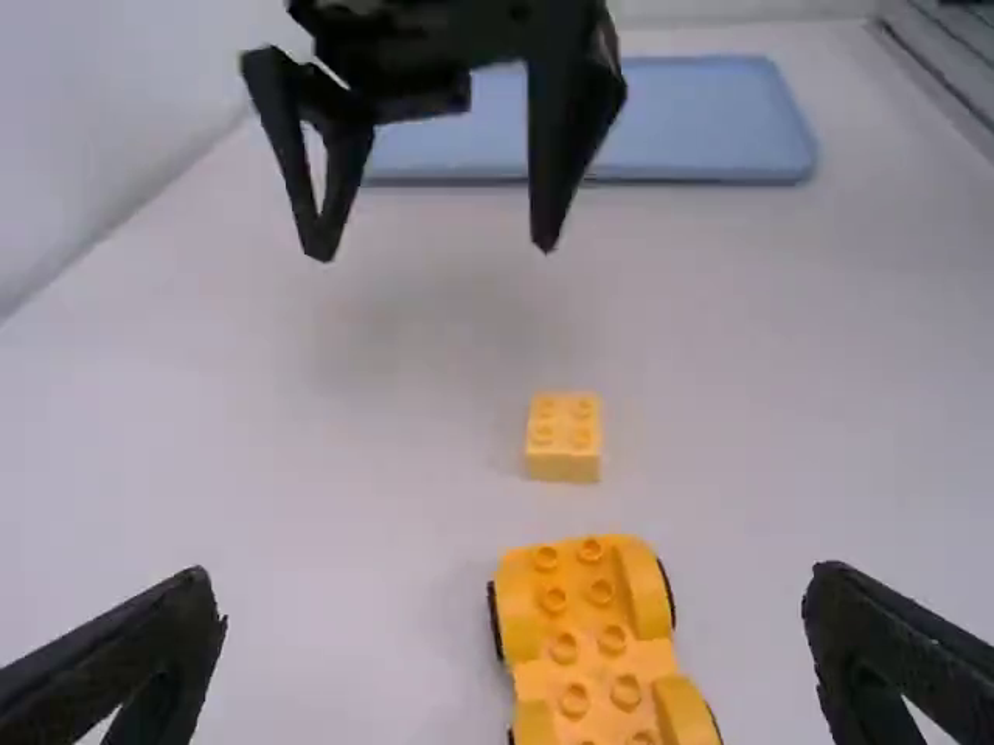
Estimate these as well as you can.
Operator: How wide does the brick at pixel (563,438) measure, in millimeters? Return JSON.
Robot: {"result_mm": 32}
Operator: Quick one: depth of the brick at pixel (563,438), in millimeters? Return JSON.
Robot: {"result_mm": 260}
